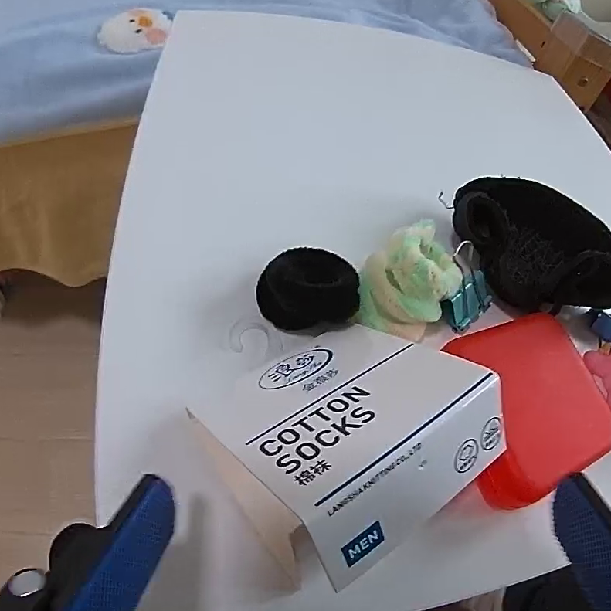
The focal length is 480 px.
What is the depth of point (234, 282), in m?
0.171
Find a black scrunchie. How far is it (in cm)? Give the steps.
Pixel: (310, 286)
Endpoints: (256, 289), (358, 289)
Apparent span = 358 - 256 = 102 px
Physical span ~ 3.6 cm
Distance from the camera = focal length * physical span / apparent span = 480 * 3.6 / 102 = 16.9 cm
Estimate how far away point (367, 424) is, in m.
0.114
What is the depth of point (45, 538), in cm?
48.4
